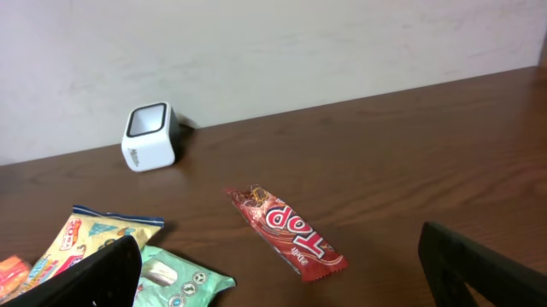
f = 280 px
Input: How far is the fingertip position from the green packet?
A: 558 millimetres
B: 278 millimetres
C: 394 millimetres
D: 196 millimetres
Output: D
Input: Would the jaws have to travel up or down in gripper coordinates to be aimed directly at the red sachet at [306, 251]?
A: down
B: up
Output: A
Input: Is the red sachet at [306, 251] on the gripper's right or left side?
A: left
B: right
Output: B
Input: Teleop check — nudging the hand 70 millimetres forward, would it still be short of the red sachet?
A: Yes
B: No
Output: A
